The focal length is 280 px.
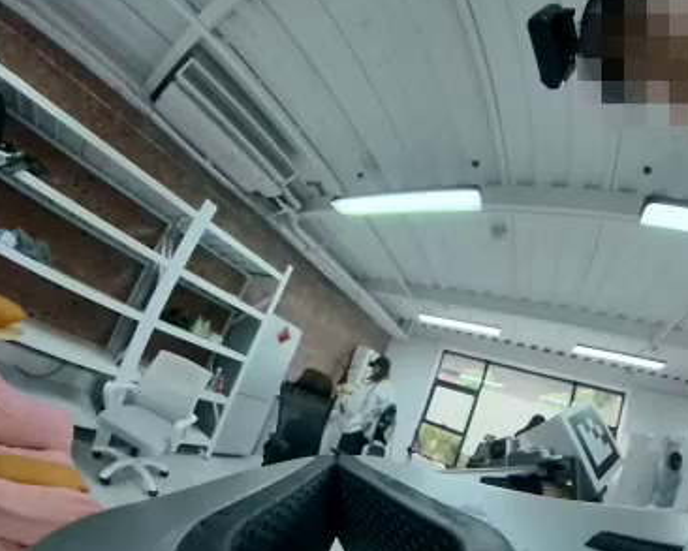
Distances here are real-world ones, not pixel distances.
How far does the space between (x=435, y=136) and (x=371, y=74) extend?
0.611 meters

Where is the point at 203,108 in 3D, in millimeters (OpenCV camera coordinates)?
(-1088, -1377, 2010)

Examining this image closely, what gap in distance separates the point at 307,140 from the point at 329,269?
1.940m

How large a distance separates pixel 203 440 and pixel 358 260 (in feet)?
10.251

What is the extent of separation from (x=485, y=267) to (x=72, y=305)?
4.104m

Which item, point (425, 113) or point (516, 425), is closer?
point (425, 113)

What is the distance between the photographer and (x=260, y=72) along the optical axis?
1.883m

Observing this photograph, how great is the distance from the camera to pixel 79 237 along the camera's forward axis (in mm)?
1782

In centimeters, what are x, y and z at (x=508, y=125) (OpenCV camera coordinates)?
(103.8, -97.5, 161.6)

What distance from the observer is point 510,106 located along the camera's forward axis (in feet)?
4.926

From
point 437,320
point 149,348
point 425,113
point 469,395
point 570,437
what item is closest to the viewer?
point 570,437

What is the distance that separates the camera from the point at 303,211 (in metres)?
3.191

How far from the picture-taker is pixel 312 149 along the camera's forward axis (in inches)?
97.46

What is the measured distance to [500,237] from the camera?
2538 millimetres

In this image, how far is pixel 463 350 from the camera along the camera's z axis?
5404mm

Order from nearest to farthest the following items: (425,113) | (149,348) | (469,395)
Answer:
(425,113)
(149,348)
(469,395)

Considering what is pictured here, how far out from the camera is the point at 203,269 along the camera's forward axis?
8.908ft

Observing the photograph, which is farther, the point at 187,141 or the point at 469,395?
the point at 469,395

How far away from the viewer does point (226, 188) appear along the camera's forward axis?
2.879 meters

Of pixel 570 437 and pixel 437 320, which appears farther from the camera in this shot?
pixel 437 320

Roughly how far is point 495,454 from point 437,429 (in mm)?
5843

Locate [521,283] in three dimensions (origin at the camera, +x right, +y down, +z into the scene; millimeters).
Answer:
(2093, 42, 3097)

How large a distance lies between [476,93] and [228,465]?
3.487 m
